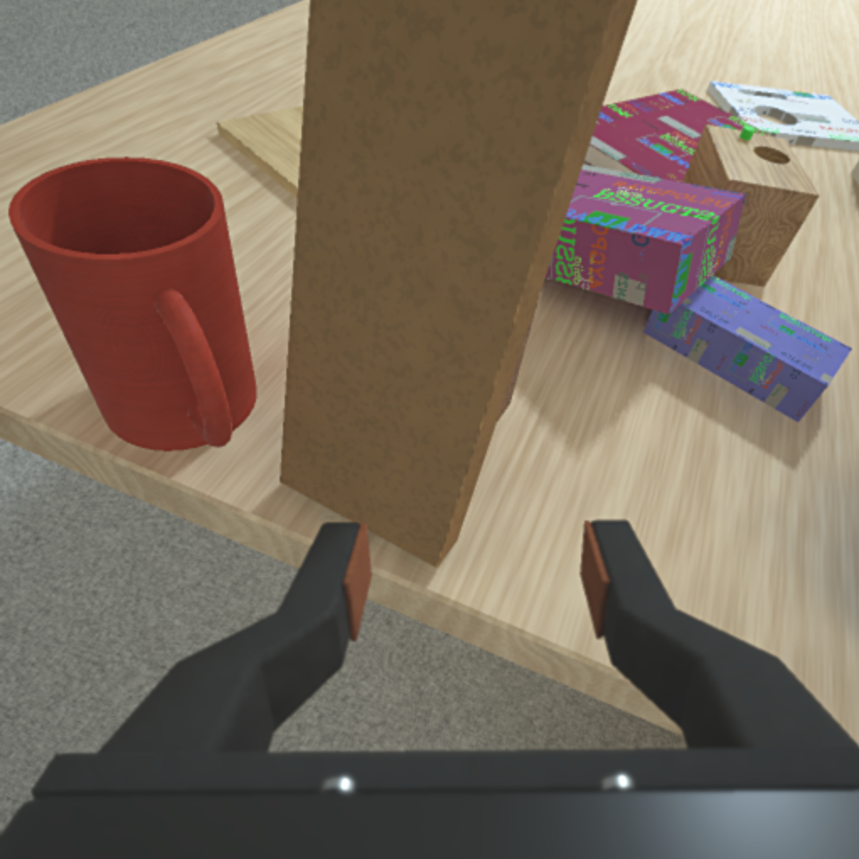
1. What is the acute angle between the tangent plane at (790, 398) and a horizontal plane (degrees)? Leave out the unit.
90
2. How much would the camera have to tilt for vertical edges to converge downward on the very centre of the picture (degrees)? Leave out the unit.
42
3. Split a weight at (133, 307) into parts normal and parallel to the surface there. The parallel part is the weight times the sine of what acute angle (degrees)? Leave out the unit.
90
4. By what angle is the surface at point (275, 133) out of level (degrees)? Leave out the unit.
0
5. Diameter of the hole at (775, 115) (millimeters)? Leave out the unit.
47
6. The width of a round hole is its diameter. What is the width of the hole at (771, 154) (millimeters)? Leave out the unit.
25
